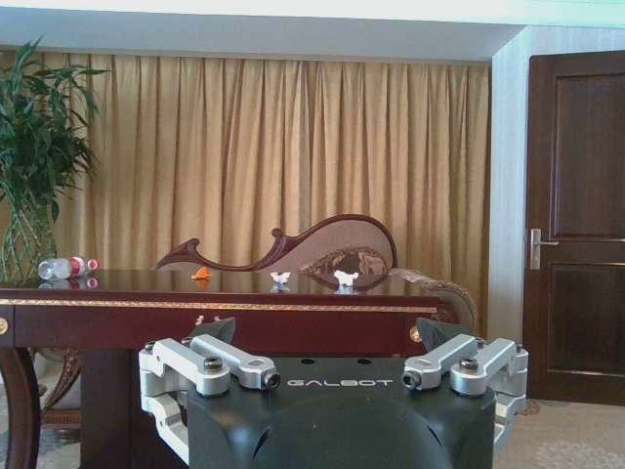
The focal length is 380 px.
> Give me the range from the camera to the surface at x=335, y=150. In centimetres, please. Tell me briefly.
Measured from the camera, the surface at x=335, y=150 is 313.8 cm away.
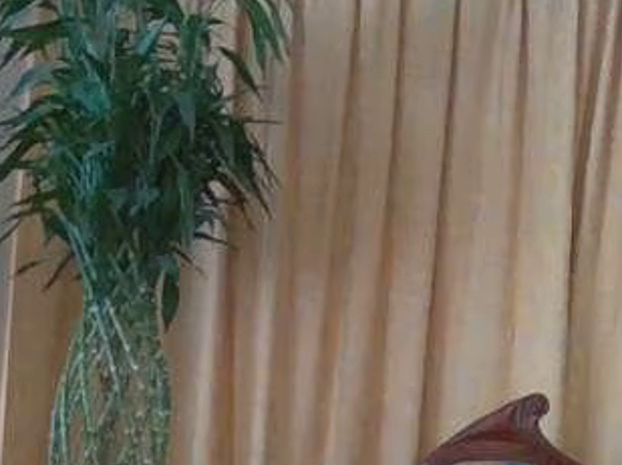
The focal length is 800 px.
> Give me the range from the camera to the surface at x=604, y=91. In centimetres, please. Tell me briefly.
Measured from the camera, the surface at x=604, y=91 is 242.5 cm away.
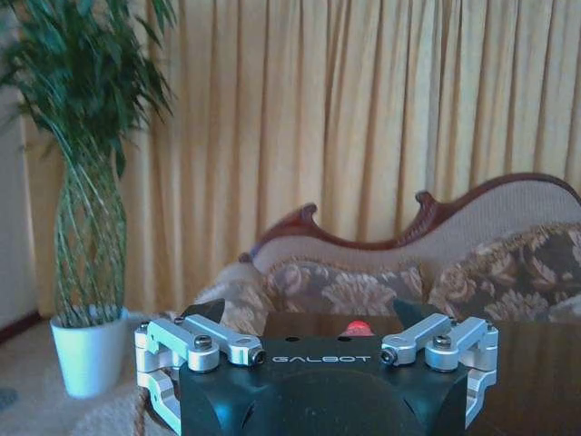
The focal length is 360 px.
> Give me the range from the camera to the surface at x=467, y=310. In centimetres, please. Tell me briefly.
Measured from the camera, the surface at x=467, y=310 is 145.3 cm away.
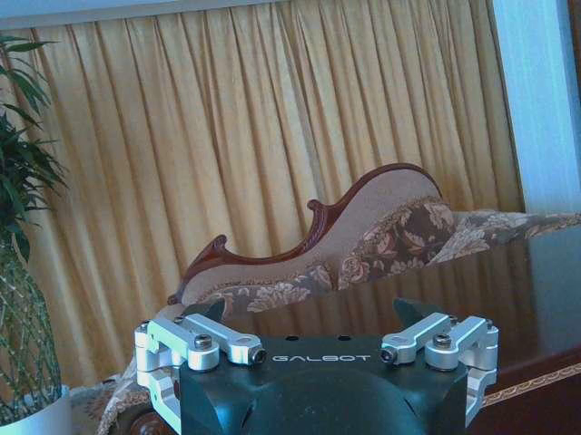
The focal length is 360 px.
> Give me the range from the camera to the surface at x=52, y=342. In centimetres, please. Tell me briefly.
Measured from the camera, the surface at x=52, y=342 is 176.7 cm away.
